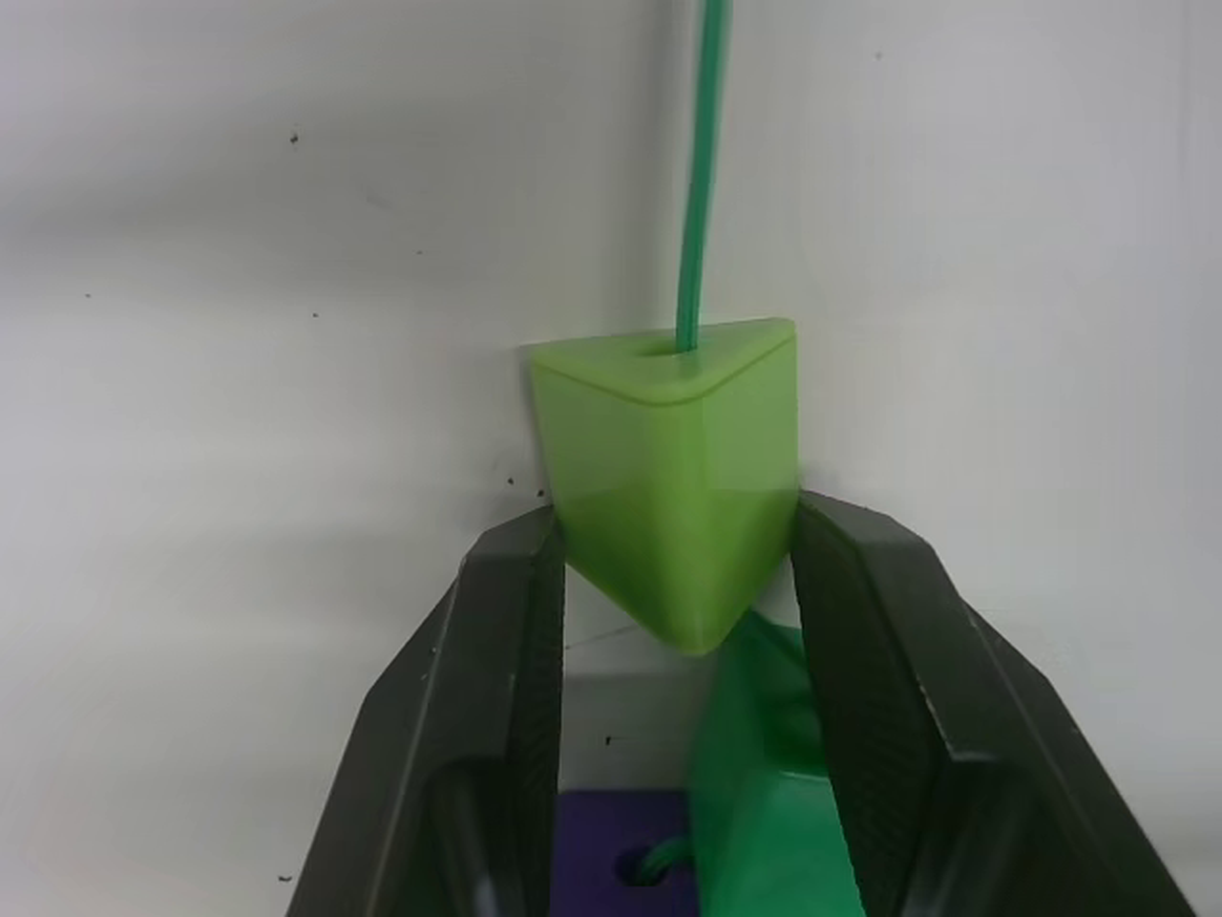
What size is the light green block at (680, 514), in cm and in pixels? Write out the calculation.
True span ≈ 3.8 cm
Opposite edges: (660, 332), (695, 651)
Apparent span = √((695 - 660)² + (651 - 332)²) = 321 px
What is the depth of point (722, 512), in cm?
7.9
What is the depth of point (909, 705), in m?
0.062
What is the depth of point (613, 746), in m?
0.118
